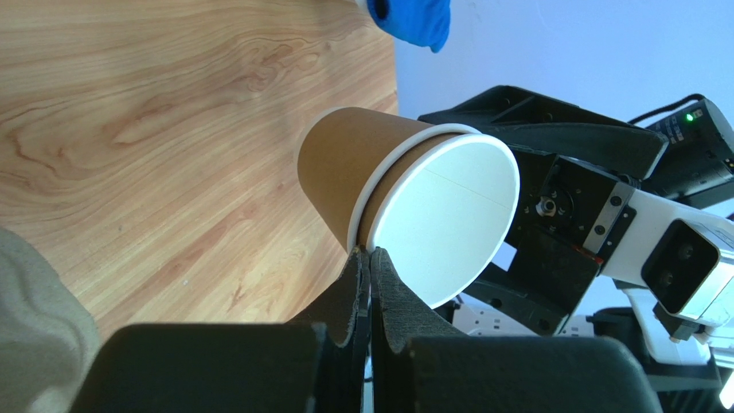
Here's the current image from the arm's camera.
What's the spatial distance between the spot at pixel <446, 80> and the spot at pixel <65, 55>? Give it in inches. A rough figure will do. 25 inches
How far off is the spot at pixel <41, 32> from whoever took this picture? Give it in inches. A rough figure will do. 7 inches
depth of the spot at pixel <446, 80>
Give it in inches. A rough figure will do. 28 inches
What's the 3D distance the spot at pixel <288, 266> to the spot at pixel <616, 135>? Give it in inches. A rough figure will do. 12 inches
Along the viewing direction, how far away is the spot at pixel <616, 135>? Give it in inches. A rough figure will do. 7 inches
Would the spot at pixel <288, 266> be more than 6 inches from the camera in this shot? yep
